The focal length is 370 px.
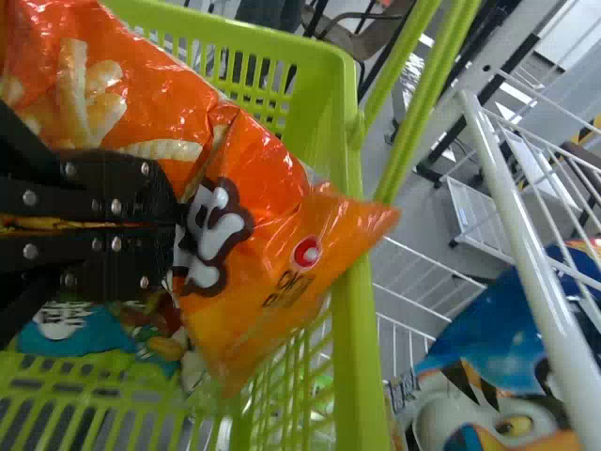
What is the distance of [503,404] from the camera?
269 mm

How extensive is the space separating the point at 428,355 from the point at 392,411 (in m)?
0.069

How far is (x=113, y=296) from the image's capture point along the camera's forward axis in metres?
0.127

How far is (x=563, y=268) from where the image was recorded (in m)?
0.158

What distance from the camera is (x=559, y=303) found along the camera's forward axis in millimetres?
133

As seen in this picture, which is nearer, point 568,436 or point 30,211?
point 30,211

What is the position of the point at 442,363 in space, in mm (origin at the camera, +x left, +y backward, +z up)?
(-124, -331, -126)

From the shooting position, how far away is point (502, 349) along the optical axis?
287 mm

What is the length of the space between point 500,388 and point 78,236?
0.297 meters

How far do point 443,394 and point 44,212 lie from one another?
31.0cm

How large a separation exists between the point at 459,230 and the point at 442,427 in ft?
6.468

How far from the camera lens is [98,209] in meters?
0.119

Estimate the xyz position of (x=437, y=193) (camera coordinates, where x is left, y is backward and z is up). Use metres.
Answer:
(-0.826, -2.308, 0.189)

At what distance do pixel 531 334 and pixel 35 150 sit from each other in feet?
1.037

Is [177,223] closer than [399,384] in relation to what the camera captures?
Yes

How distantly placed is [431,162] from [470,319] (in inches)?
89.06

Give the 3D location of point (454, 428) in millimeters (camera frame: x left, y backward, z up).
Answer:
(-114, -279, -157)

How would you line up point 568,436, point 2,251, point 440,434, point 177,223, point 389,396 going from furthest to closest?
point 389,396
point 440,434
point 568,436
point 177,223
point 2,251

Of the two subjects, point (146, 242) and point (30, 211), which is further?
point (146, 242)

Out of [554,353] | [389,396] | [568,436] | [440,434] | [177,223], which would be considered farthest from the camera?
[389,396]

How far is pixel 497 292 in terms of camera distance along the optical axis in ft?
1.042

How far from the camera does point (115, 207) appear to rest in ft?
0.415

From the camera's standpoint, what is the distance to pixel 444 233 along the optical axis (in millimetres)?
2038
